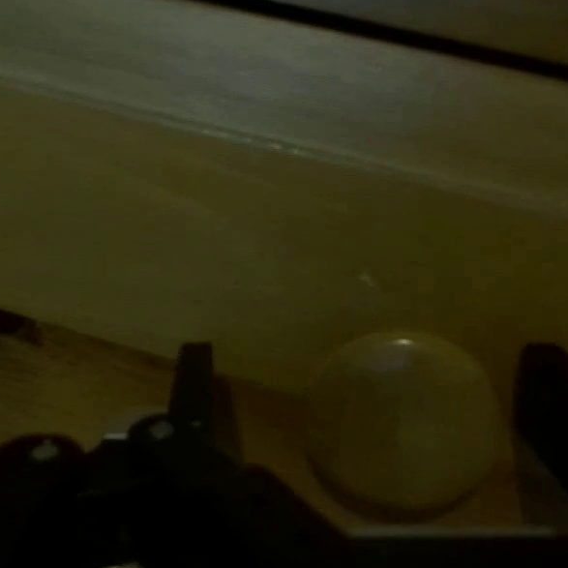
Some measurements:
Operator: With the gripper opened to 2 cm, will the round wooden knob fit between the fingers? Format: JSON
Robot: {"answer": false}
